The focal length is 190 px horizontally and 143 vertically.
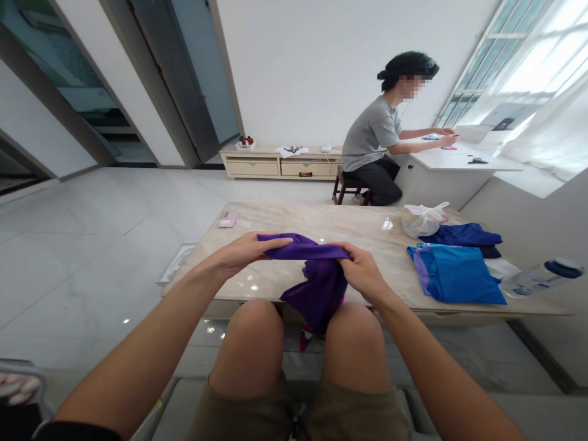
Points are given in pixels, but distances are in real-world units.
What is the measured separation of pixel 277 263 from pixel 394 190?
1.045m

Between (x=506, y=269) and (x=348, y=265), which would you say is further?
(x=506, y=269)

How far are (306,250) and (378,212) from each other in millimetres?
824

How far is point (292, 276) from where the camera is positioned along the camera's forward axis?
672 mm

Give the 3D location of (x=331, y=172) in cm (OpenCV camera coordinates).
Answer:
(43.6, -73.9, 220.0)

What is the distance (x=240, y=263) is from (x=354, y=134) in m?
1.338

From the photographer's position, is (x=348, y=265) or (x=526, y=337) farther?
(x=526, y=337)

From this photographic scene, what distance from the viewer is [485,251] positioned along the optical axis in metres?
0.762

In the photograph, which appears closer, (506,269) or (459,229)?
(506,269)

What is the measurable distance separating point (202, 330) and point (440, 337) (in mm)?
1186

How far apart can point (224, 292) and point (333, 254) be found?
115.13 inches

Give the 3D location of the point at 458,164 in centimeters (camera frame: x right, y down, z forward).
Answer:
(90.6, -41.0, 102.3)

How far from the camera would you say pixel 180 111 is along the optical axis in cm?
239.6

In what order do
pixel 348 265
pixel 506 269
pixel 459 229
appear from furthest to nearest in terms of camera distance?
pixel 459 229 → pixel 506 269 → pixel 348 265

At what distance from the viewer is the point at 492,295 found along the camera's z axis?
593mm

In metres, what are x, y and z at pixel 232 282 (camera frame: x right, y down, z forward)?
(-0.893, 1.213, 2.824)

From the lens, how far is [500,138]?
5.513 feet

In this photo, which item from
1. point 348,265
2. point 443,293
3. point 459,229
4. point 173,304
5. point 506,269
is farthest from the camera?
point 459,229

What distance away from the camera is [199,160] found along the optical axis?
2960 millimetres

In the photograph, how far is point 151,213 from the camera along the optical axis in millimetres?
1909

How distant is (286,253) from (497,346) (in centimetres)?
128.7

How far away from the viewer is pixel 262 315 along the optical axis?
0.393 meters

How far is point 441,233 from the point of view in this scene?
834mm
